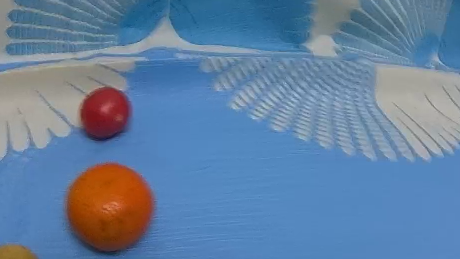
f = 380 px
whats closer to the camera the plain orange fruit @ (110, 203) or the red fruit @ (105, 114)
The plain orange fruit.
How wide is the red fruit @ (105, 114), so I know how far to open the claw in mm?
30mm.
Before I do anything, I need to know how wide the plain orange fruit @ (110, 203) is. Report lengths in mm.
36mm.
